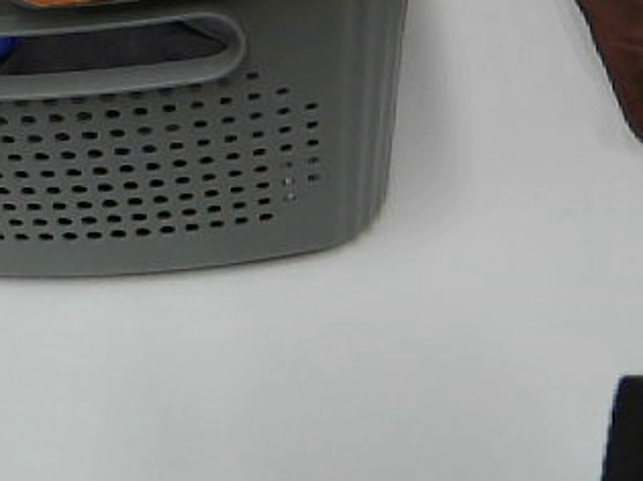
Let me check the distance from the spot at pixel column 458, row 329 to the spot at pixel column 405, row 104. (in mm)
approximately 133 millimetres
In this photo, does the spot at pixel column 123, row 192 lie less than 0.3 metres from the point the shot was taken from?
no
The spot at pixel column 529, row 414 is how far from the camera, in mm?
approximately 400 millimetres
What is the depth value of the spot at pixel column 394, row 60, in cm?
approximately 37.7 centimetres
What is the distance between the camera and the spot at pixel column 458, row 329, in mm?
approximately 424 millimetres
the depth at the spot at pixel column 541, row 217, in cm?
approximately 46.1 centimetres
